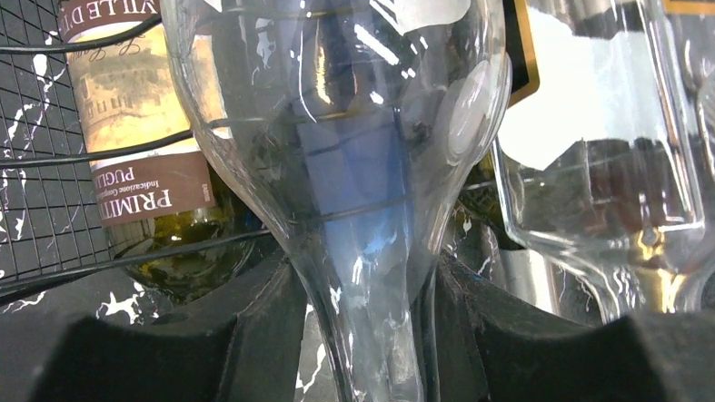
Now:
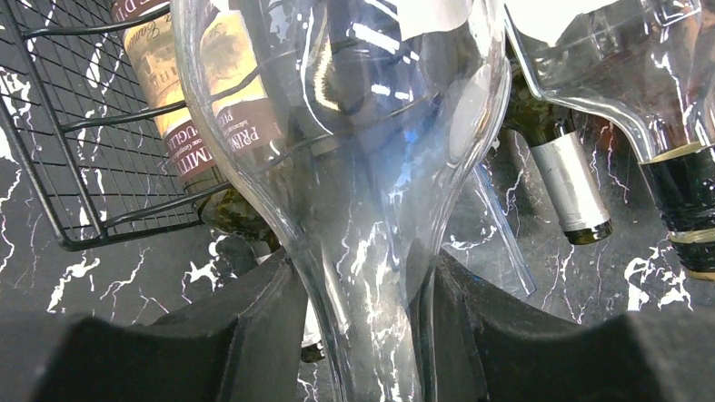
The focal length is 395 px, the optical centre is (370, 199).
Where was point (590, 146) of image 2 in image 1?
hidden
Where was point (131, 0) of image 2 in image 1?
[79, 11]
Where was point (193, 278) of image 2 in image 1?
[109, 310]
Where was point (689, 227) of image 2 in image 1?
out of view
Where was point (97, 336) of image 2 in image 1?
on the gripper
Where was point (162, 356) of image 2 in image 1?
on the gripper
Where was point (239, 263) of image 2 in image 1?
[165, 304]
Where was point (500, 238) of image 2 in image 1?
hidden
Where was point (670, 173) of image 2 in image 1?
hidden
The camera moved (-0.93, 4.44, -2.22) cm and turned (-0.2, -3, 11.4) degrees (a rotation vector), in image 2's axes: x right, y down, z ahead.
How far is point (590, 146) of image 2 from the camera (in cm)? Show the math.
Same point in image 1: hidden, so can't triangulate
Depth by eye ≈ 30.3 cm
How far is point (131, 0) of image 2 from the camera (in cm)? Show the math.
Same point in image 1: (79, 11)
Lens distortion: small
With the camera's turn undone = (79, 11) rotated by (0.2, 3, -11.4) degrees = (79, 74)
Disparity in y = 74 - 0 = 74 px
Pixels from centre = 74 - 199 = -125 px
Depth = (focal length · move down - pixels from centre · move ahead) / disparity = (395 · 4.44 - (-125) · (-2.22)) / 74 = (1753.8 - 277.5) / 74 = 1476.3 / 74 = 19.9 cm
